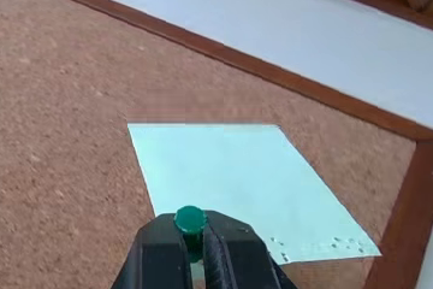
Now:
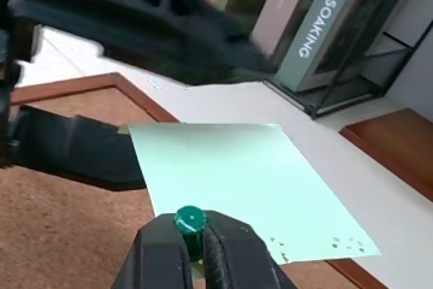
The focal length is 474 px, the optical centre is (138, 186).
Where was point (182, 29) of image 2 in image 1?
out of view
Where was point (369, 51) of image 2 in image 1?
out of view
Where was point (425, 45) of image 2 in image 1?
out of view
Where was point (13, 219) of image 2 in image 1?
out of view
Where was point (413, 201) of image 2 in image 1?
out of view
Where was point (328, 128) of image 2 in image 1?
out of view
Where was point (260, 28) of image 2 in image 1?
out of view
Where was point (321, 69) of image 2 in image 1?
out of view
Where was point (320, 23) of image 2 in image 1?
out of view
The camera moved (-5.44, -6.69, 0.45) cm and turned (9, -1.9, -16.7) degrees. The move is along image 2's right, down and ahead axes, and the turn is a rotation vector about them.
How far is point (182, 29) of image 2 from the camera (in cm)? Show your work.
In image 1: out of view, so can't triangulate
Estimated depth ≈ 13.4 cm
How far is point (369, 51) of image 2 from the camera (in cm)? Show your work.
In image 1: out of view, so can't triangulate
Estimated depth ≈ 53.8 cm
